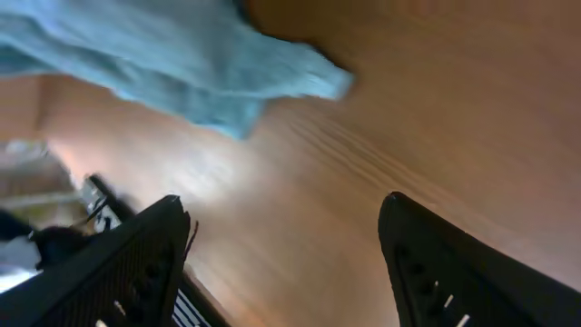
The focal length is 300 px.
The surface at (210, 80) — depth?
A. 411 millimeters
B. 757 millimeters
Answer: A.
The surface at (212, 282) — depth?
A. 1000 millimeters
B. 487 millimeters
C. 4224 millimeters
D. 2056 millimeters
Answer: B.
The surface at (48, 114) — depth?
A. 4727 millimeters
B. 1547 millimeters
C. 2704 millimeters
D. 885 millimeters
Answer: D.
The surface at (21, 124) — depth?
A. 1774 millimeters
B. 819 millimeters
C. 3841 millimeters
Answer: B.
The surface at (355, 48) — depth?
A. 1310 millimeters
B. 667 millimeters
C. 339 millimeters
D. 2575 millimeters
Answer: C.
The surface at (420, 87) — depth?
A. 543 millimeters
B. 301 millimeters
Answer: B.
